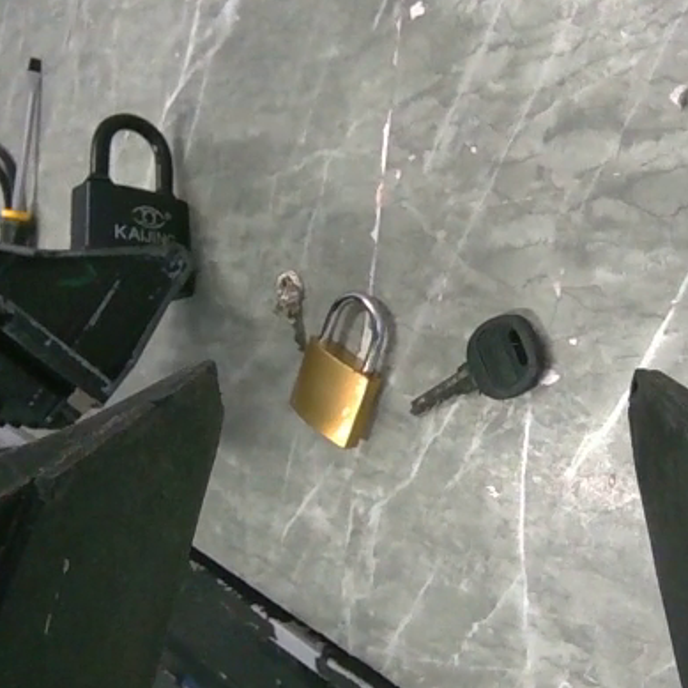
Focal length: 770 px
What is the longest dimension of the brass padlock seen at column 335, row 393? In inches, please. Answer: Roughly 2.3 inches.
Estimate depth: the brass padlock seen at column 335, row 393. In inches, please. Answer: 11.7 inches.
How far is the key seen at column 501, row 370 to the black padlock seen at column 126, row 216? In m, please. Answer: I get 0.202 metres.
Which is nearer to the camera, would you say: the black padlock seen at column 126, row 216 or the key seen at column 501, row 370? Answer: The key, it seems.
